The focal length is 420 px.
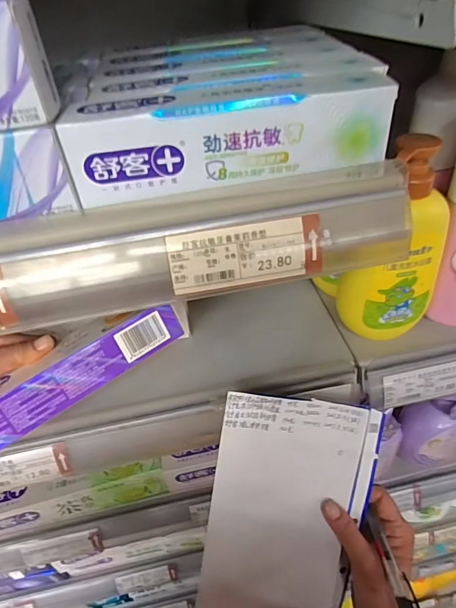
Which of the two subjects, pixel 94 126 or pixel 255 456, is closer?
pixel 94 126

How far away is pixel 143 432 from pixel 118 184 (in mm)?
234

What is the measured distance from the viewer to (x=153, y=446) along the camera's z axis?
0.389m

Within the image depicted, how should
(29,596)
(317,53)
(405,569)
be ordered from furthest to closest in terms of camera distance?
(29,596), (405,569), (317,53)

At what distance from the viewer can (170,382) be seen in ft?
1.335

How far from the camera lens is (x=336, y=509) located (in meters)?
0.377

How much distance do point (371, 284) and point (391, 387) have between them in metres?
0.109

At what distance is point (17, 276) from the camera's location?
23.6cm

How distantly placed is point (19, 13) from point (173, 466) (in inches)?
17.54

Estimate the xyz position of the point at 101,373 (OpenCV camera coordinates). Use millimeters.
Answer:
(-99, 54, 325)

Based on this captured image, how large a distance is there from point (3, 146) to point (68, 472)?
28.9cm

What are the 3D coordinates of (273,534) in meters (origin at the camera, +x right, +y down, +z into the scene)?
(0.043, 0.218, 0.392)

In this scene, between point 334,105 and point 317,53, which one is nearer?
point 334,105

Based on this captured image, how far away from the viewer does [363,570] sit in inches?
14.20

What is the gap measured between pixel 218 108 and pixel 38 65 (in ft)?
0.305

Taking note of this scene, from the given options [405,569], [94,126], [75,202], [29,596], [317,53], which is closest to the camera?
[94,126]

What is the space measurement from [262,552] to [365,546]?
96mm

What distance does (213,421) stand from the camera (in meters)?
0.380

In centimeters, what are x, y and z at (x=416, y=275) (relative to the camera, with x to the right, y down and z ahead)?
(16.4, -2.5, 36.1)

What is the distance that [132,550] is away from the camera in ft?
2.032

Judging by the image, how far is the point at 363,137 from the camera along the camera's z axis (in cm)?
24.1

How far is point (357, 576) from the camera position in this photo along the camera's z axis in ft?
1.193

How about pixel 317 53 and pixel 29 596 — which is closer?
pixel 317 53
